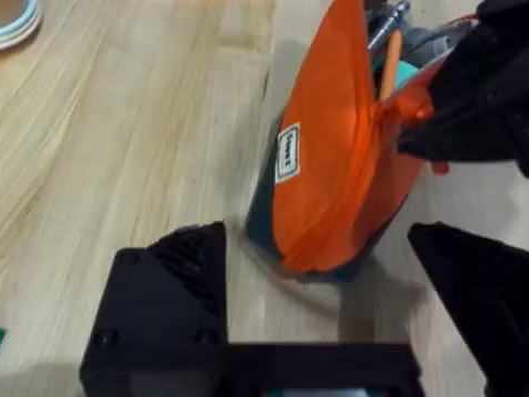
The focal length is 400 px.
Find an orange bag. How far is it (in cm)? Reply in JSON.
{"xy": [327, 202], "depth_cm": 21.3}
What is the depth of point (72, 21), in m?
0.331
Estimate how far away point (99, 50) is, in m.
0.321
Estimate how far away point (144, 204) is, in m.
0.270
